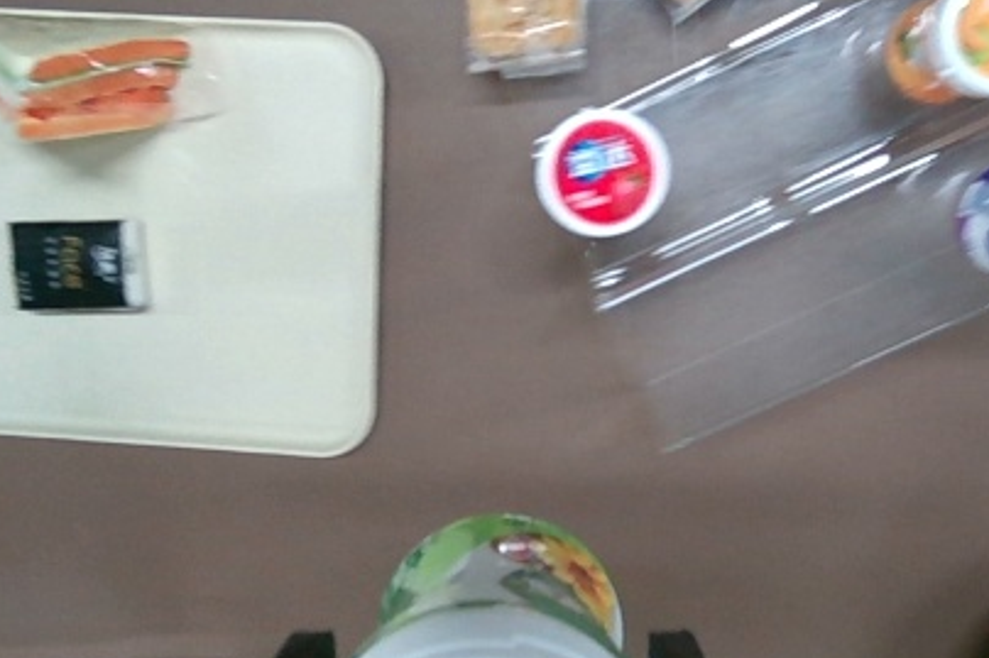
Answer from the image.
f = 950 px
From the look of it, the black packet is 22.4 inches from the camera.
Edge to edge, the black packet spans 3.0 inches.
Measured in 3D, the distance from the sandwich @ (72, 77) to the black packet @ (74, 265) is 4.8 inches.
